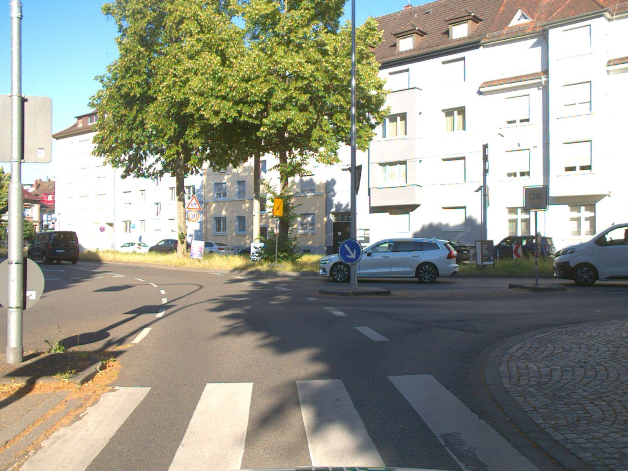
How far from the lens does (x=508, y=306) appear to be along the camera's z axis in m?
14.0

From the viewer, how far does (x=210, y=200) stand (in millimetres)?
57706

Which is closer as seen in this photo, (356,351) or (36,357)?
(36,357)

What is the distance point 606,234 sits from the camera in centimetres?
1892

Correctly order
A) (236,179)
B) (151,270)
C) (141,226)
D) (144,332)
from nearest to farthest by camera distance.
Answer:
(144,332) < (151,270) < (236,179) < (141,226)

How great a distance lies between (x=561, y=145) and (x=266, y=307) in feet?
92.4

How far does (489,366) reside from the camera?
24.1ft

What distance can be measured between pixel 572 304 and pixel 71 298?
41.2 feet

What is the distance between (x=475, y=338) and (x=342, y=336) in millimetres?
1969

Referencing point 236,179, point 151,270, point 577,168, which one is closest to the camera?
point 151,270

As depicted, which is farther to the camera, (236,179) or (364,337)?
(236,179)

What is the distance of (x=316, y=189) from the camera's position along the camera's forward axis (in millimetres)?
49734

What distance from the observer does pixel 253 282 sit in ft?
72.3

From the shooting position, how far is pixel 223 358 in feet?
26.4

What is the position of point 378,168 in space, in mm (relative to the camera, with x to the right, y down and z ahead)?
(4553, -4529, 44893)

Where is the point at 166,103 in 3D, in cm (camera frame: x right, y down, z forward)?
(-700, -599, 3000)

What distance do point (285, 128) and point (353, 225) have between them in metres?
19.5

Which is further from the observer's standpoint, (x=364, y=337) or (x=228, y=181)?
(x=228, y=181)

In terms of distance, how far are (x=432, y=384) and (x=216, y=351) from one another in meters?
3.22

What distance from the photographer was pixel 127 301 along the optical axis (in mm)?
15717

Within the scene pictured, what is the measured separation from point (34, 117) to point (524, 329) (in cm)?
771

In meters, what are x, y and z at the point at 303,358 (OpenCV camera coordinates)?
(-0.13, 1.48, 7.96)

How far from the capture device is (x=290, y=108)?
27.5 meters
